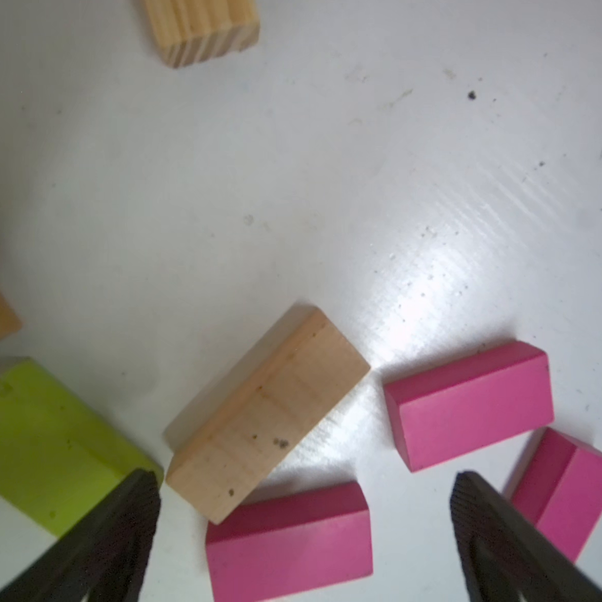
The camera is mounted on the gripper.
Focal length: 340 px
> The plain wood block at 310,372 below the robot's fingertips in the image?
No
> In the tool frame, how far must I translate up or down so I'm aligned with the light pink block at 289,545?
Down 4.0 cm
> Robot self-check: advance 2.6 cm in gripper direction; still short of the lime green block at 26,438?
No
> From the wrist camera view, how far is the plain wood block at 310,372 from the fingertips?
3.1 cm
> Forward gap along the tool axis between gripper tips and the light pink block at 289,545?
0.7 cm
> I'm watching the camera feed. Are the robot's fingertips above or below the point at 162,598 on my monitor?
Above
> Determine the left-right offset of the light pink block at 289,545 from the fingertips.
Left 0.6 cm
